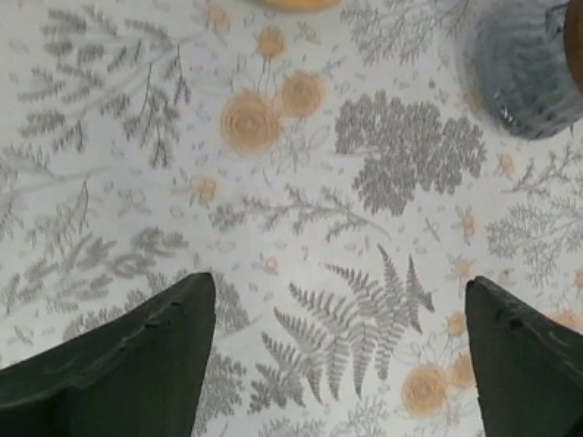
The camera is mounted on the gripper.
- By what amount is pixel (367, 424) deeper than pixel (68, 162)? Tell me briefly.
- I'd say 0.074 metres.
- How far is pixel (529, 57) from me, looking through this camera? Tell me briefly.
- Around 0.382 metres.
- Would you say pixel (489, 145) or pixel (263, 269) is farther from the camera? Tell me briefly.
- Pixel (489, 145) is the more distant one.
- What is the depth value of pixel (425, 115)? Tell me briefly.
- I'd estimate 0.422 metres.
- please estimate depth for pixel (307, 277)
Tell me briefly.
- Maybe 0.394 metres.
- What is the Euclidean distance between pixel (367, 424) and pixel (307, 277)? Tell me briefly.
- Around 0.120 metres, point to point.
